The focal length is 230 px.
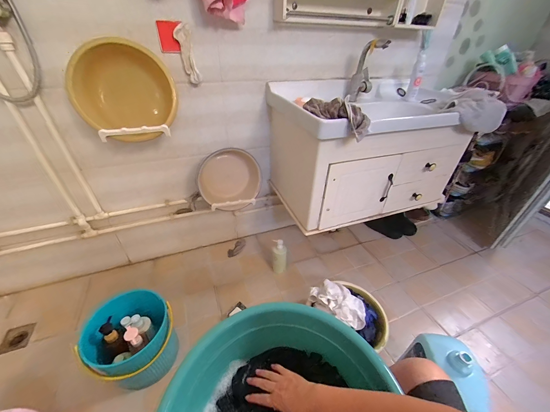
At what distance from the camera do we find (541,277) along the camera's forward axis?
48.52 inches

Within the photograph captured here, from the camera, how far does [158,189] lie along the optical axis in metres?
1.10

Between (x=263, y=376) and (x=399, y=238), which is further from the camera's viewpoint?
(x=399, y=238)

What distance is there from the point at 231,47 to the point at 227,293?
107.2cm

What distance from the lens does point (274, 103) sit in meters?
0.96

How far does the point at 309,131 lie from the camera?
0.76 meters

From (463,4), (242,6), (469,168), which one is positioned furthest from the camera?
(469,168)

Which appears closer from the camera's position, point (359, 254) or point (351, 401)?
point (351, 401)

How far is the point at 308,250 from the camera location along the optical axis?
4.596 ft

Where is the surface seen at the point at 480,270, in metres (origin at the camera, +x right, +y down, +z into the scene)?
(1.065, 0.337, 1.199)

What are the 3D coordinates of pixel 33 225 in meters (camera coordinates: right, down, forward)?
(-1.068, 0.086, 1.023)

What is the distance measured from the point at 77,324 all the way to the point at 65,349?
95 millimetres

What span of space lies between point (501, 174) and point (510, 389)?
1304mm

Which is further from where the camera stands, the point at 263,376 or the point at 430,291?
the point at 430,291

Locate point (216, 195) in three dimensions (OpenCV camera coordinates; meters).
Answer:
(-0.289, -0.051, 1.147)

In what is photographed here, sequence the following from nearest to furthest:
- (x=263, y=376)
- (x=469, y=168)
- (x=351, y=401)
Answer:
(x=351, y=401) → (x=263, y=376) → (x=469, y=168)

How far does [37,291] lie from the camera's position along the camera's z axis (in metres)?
1.20

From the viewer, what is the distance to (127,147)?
950 millimetres

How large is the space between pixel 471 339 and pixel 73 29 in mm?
1884

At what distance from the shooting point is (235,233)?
142.2cm

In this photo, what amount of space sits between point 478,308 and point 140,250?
1756mm

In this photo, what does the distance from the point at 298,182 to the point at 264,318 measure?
22.49 inches

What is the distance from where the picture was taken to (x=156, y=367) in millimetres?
803
